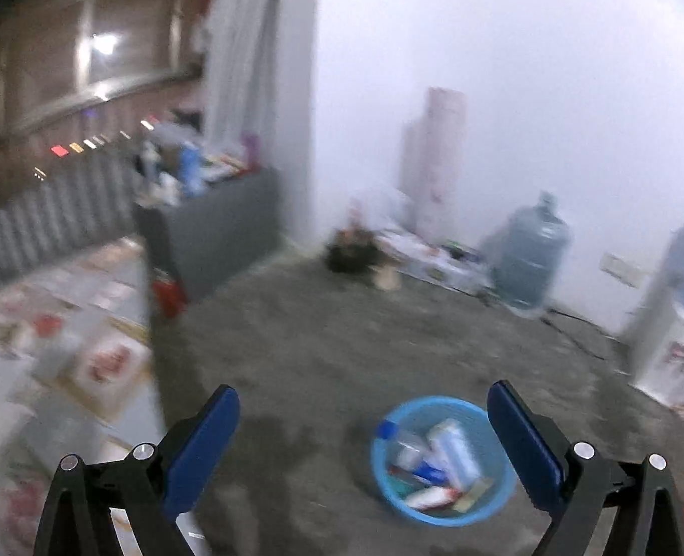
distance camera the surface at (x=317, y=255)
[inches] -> I'd estimate 57 in.
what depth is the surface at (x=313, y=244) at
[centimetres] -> It's roughly 144 cm from the lens.
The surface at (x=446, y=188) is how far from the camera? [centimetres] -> It's about 129 cm away.
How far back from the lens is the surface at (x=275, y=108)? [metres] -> The camera is 1.26 m from the surface at (x=275, y=108).
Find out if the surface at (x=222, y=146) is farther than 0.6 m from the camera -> Yes.
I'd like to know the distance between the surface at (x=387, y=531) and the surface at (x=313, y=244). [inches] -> Somewhere around 47 in.
